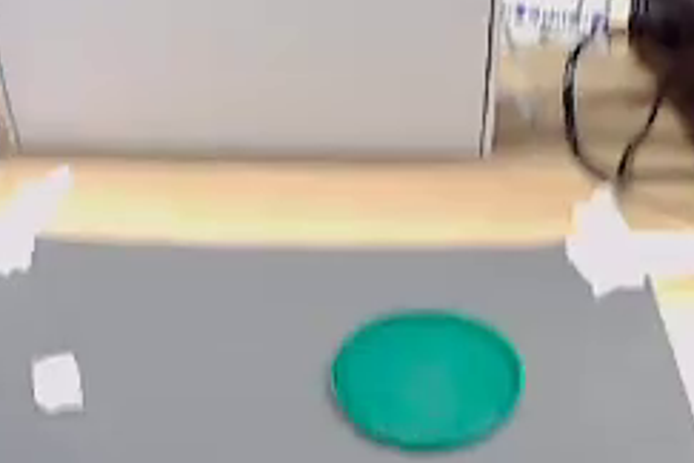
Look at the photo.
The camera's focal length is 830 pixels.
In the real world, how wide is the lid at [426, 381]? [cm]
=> Approximately 8.8 cm
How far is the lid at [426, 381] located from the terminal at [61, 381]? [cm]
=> Approximately 17.8 cm
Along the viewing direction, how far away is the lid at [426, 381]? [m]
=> Approximately 0.352 m
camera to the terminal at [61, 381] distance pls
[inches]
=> Approximately 13.5 in
